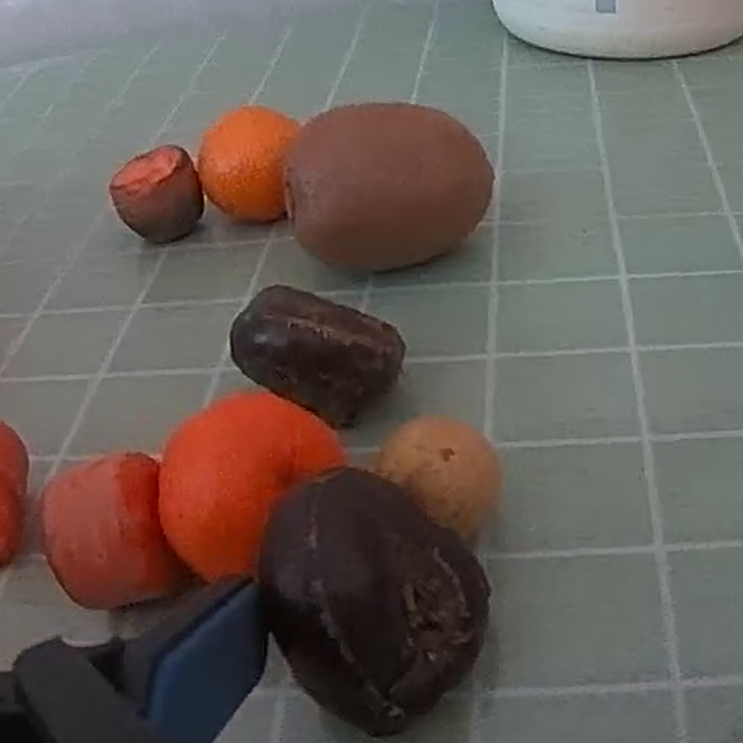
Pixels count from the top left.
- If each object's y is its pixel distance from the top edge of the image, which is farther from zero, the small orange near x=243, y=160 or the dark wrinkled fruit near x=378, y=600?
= the dark wrinkled fruit
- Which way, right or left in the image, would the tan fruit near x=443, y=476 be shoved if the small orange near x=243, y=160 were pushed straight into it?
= right
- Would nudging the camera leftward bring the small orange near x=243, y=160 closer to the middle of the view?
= yes
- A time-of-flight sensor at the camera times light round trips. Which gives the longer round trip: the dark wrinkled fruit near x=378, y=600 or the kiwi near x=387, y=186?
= the kiwi
